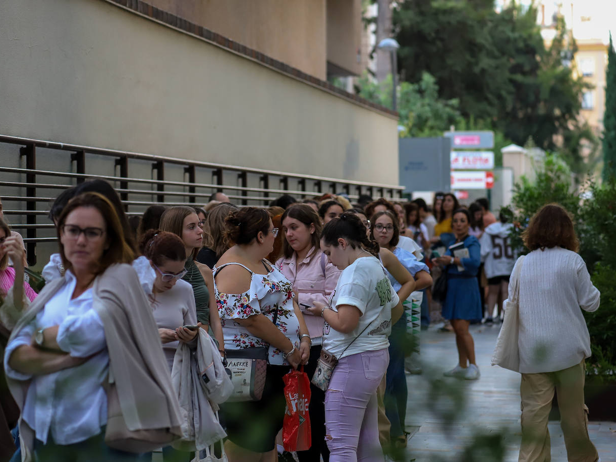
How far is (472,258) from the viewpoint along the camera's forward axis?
35.0 feet

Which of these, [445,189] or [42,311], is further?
[445,189]

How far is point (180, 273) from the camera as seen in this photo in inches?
170

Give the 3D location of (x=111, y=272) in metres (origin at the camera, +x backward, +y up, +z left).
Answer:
(-2.98, -0.14, 0.65)

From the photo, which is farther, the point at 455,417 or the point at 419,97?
the point at 419,97

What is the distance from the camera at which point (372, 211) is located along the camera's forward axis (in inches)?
337

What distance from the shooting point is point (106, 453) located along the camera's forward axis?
1.86 m

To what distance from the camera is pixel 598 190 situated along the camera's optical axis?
33.7 feet

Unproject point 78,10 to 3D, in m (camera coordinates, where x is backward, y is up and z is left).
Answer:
(-8.31, 2.04, 2.13)

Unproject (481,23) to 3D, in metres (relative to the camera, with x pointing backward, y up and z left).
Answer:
(-46.86, 10.89, -9.11)

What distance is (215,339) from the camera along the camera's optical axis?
4.97 metres

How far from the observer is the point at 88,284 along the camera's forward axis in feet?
10.0

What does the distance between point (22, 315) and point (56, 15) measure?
6537 millimetres

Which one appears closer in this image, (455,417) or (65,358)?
(455,417)

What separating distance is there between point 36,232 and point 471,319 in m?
5.04

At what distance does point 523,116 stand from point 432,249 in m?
42.0

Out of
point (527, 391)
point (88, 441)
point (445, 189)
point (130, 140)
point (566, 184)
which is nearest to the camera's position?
point (88, 441)

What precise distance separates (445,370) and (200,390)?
10.1 feet

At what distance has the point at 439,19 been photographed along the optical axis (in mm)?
45291

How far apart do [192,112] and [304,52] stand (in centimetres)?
734

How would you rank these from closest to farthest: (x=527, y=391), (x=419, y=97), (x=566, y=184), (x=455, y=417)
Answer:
1. (x=455, y=417)
2. (x=527, y=391)
3. (x=566, y=184)
4. (x=419, y=97)

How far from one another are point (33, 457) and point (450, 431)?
3.10ft

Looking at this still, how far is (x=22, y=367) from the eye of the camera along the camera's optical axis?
8.29 feet
